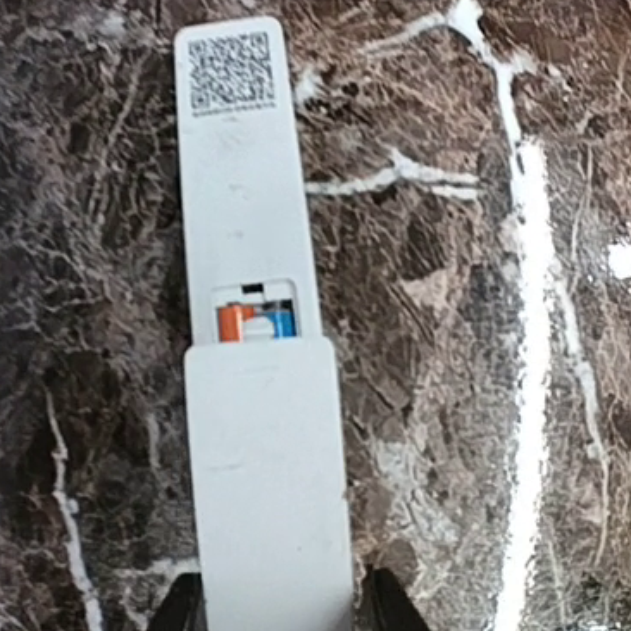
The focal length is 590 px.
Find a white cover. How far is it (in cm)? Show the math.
Pixel: (262, 495)
Endpoints: (183, 364), (335, 353)
Size in the image = √((335 − 183)² + (364 − 353)²) = 152 px
Real size ≈ 2.4 cm
Depth = focal length × real size ÷ size in the image = 590 × 2.4 ÷ 152 = 9.3 cm
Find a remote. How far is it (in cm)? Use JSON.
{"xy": [237, 197], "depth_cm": 16.6}
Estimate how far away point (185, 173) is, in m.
0.17
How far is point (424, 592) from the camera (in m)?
0.16
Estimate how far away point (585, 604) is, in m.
0.15
